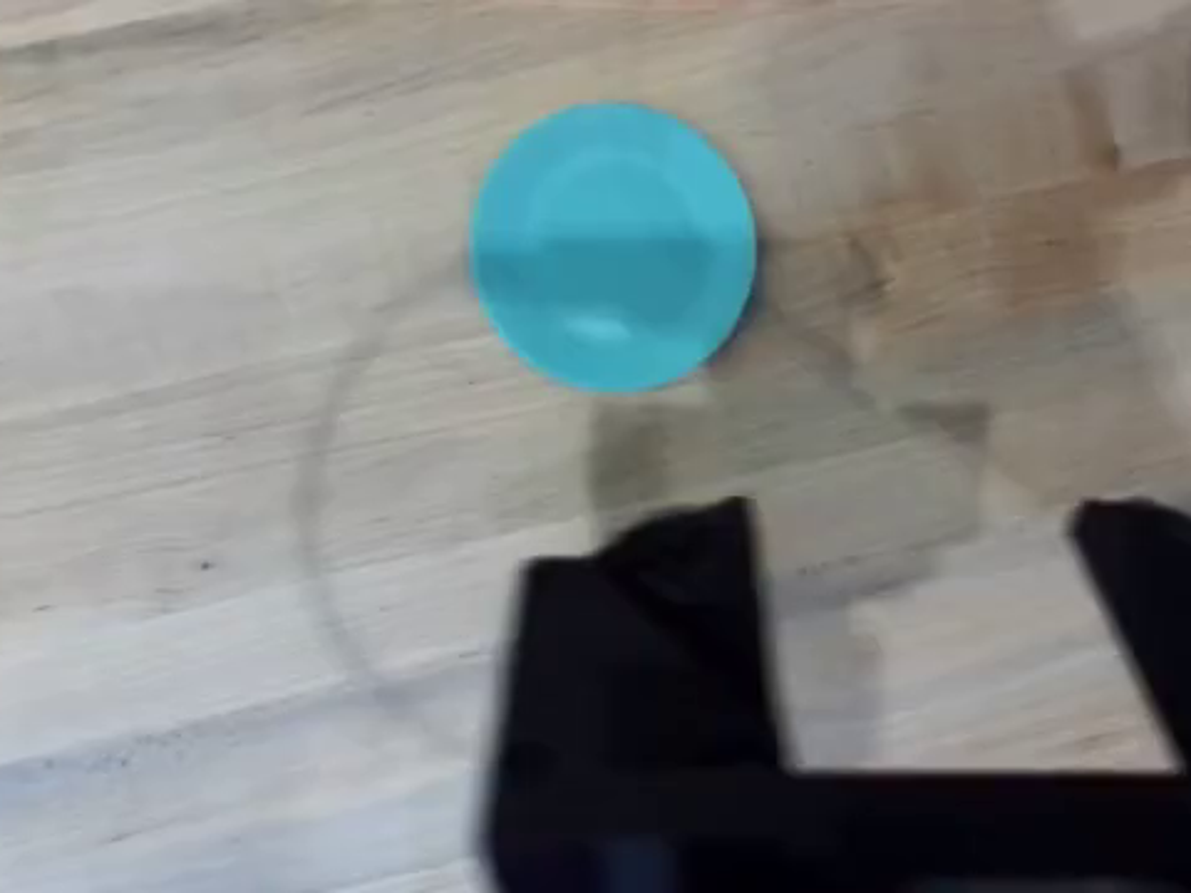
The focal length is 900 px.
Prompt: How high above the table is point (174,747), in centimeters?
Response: ~0.0 cm

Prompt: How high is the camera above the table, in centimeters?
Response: ~38.4 cm

